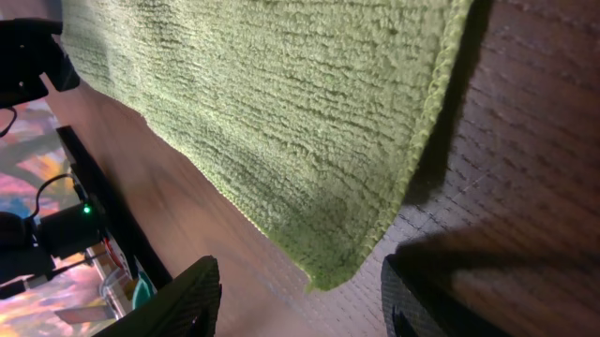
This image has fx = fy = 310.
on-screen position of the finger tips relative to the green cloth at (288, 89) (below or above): Below.
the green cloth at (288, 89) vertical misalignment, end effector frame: Up 0.05 metres.
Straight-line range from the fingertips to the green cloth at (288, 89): 0.06 metres.
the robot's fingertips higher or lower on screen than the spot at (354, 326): Higher.
